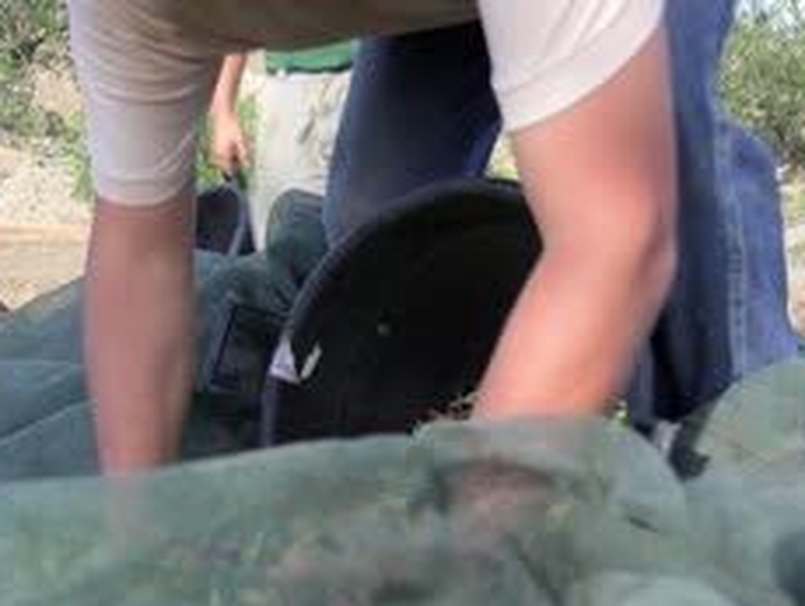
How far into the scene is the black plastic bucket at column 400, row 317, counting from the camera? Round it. Approximately 218 cm
